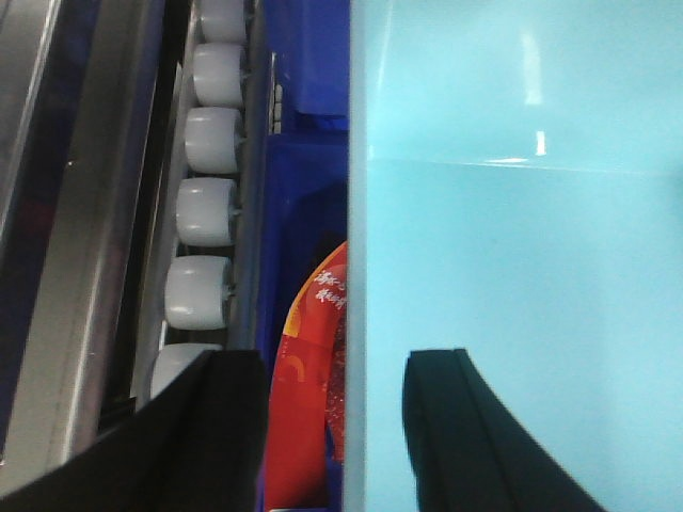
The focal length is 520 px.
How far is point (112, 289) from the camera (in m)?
0.25
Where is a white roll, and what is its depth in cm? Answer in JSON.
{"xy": [211, 127], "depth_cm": 27.0}
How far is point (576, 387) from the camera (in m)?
0.22
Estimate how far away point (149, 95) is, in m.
0.28
